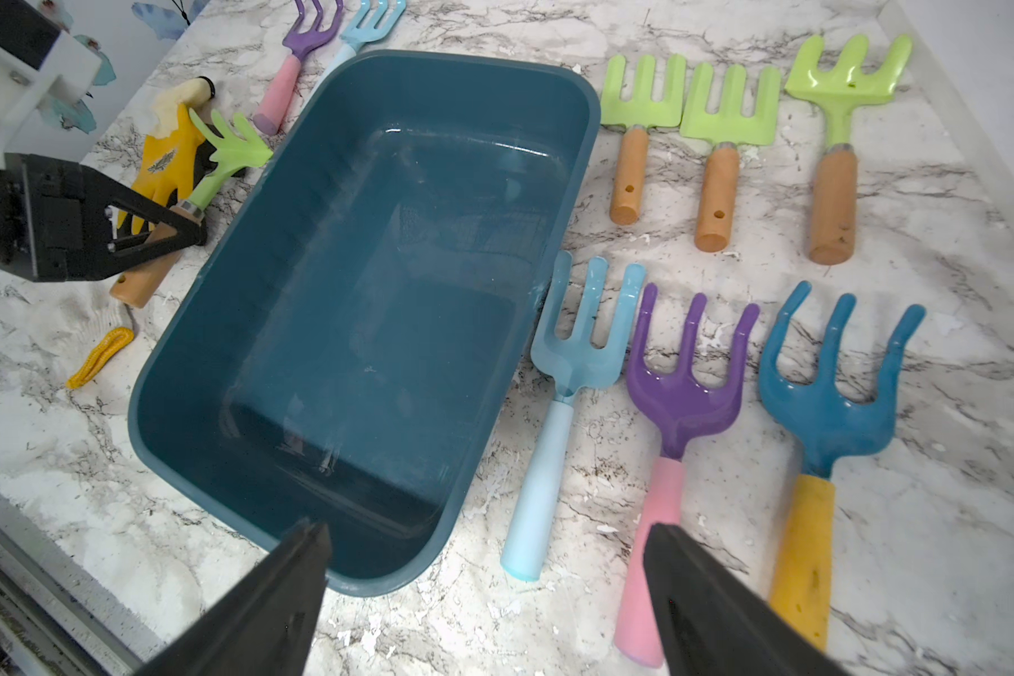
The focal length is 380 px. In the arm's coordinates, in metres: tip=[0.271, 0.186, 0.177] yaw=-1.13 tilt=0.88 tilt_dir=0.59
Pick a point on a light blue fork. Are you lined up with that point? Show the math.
Light blue fork: at (569, 360)
Where the gripper would land if lowered vertically: (521, 528)
Offset right in the picture: about 0.038 m
Offset up in the picture: about 0.102 m
Picture right, in the arm's axes = (cos(yaw), sin(yaw)) = (cos(-1.13), sin(-1.13)) = (0.427, -0.904)
Picture up, in the arm's axes = (-sin(yaw), cos(yaw)) = (0.904, 0.427)
Move = offset right * picture right + offset up * picture up = 0.038 * (0.427, -0.904) + 0.102 * (0.904, 0.427) = (0.108, 0.009) m
New position = tip + move = (0.271, 0.186) + (0.108, 0.009) = (0.379, 0.195) m
Distance to move = sqrt(0.108^2 + 0.009^2) = 0.108 m
Lined up (within 0.02 m)? 0.108 >= 0.02, so no
